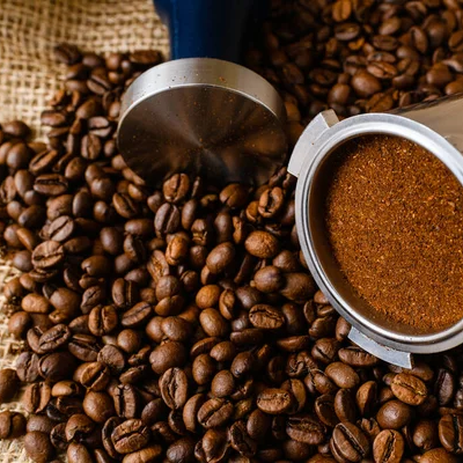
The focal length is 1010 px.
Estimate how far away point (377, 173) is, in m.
0.28
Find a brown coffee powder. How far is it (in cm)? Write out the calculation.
Pixel: (404, 233)
Edges: (358, 138), (450, 323)
Apparent size = √((450 − 358)² + (323 − 138)²) = 207 px
True size ≈ 5.8 cm
Distance from the camera = focal length × true size / apparent size = 1010 × 5.8 / 207 = 28.3 cm
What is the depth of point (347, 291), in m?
0.30
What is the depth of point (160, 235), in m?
0.34
